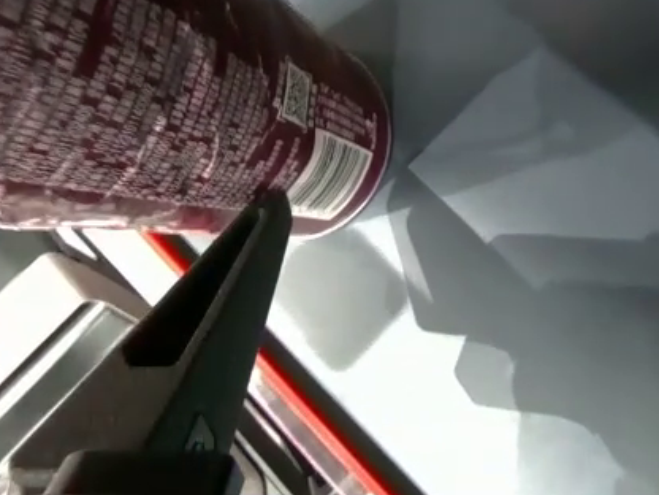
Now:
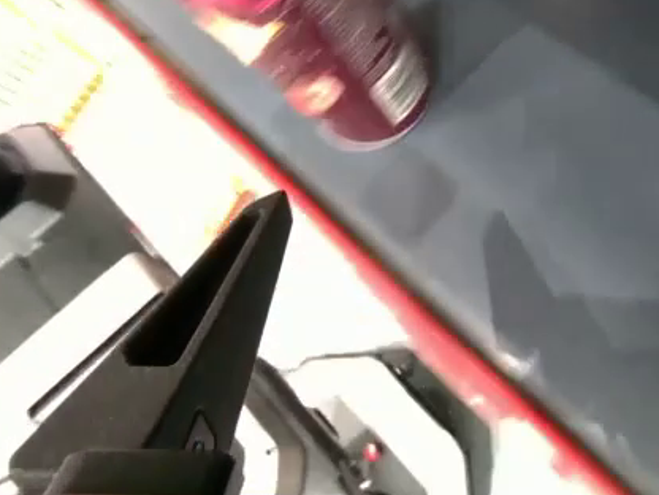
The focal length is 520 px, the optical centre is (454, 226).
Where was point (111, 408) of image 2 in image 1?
on the gripper
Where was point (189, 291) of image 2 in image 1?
on the gripper
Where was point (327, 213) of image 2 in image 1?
hidden
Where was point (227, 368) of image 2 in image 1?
on the gripper
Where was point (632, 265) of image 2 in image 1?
[658, 452]
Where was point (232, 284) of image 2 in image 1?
on the gripper
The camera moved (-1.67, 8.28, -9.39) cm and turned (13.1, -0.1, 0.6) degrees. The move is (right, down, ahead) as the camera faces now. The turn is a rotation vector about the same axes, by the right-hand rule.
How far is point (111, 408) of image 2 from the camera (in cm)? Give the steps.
Match in image 1: it moves with the camera, so can't triangulate
Estimated depth ≈ 6.8 cm
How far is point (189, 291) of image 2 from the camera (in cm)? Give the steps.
Match in image 1: it moves with the camera, so can't triangulate
Estimated depth ≈ 8.6 cm
